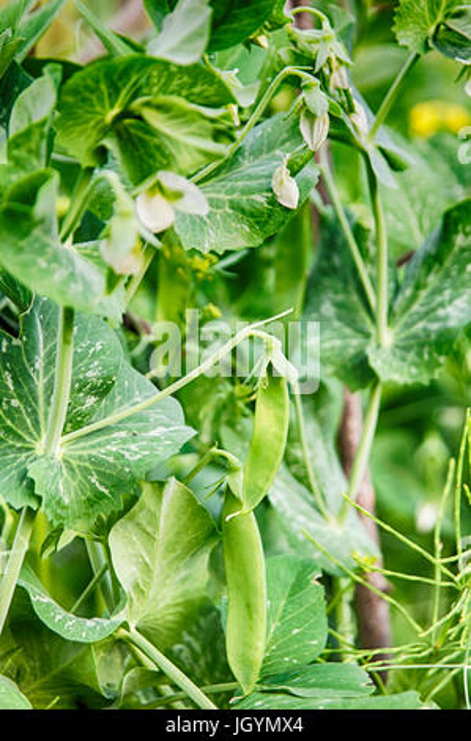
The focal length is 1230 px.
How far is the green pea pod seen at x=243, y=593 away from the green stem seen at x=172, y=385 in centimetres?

8.5 centimeters

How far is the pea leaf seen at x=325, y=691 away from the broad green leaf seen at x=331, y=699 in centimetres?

0.4 centimeters

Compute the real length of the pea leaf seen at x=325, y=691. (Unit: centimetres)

6.9 centimeters

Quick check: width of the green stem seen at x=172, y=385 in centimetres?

0.3 centimeters

